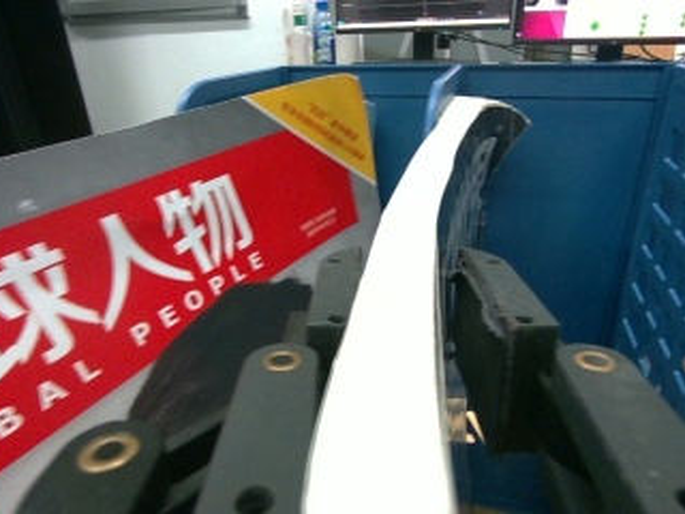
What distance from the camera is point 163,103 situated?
4.933 feet

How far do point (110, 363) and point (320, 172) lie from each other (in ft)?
0.348

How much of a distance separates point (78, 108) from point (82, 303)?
1.417m

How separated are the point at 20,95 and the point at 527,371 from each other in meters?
1.591

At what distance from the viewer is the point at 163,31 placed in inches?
54.90

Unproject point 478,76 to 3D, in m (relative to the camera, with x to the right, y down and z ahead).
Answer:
(0.058, -0.077, 0.194)

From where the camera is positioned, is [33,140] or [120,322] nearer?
[120,322]

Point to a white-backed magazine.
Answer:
[399, 322]

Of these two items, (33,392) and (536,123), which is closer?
(33,392)

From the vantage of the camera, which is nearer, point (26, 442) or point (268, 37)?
point (26, 442)

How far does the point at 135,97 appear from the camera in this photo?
1.521 meters

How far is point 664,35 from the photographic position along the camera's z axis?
1330 mm

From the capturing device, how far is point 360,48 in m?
1.777

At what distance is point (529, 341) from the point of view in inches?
2.77

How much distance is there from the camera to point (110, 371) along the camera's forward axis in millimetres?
128

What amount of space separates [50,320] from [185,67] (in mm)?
1487

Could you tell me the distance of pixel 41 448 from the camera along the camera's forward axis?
0.113m

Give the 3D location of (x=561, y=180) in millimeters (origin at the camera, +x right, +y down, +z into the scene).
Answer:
(98, -34, 201)
